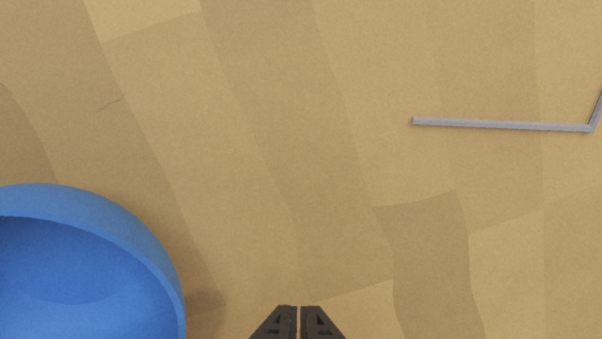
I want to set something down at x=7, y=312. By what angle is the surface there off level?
roughly 53°
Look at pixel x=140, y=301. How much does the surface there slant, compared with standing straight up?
roughly 36°
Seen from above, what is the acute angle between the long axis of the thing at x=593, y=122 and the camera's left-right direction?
roughly 6°
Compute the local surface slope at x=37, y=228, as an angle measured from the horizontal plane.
roughly 0°
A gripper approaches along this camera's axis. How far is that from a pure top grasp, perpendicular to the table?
roughly 30°
